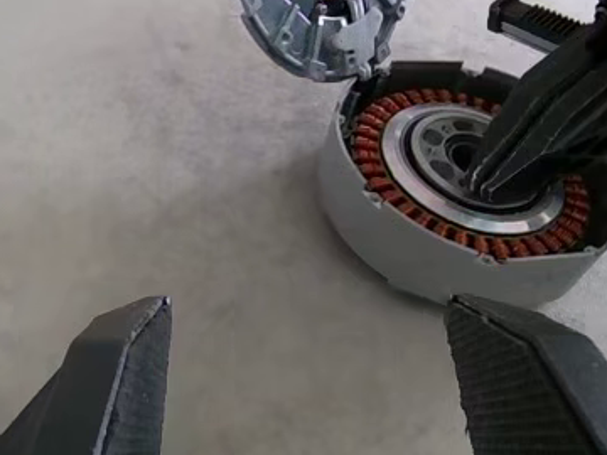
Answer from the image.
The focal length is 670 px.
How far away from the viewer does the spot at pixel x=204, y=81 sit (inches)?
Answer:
Around 10.1 in.
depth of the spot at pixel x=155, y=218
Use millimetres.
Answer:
Around 205 mm.
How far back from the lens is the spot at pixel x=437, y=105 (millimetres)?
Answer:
Around 231 mm.
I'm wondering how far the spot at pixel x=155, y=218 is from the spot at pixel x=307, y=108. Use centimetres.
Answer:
Around 8.4 cm.
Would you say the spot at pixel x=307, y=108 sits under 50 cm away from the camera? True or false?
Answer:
True.
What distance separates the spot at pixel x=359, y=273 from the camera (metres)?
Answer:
Around 0.208 m.
